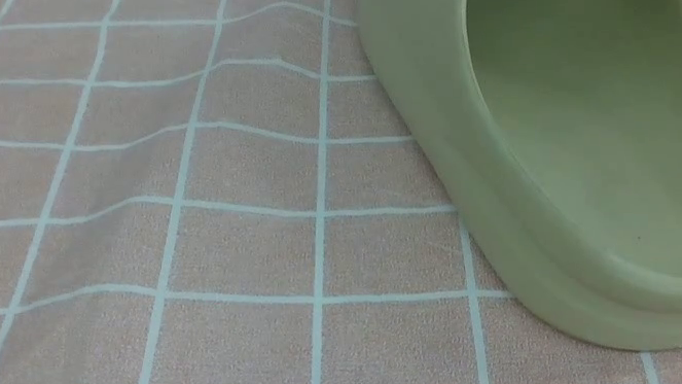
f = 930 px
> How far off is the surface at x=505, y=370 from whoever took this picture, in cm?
About 27.1 centimetres
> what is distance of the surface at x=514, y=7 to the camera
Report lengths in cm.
About 37.4 centimetres
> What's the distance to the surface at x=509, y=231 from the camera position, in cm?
About 27.8 centimetres
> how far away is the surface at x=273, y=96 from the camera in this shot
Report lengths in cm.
About 37.7 centimetres
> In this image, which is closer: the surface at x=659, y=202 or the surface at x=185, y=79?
The surface at x=659, y=202
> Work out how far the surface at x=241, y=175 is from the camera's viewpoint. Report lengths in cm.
About 34.0 centimetres
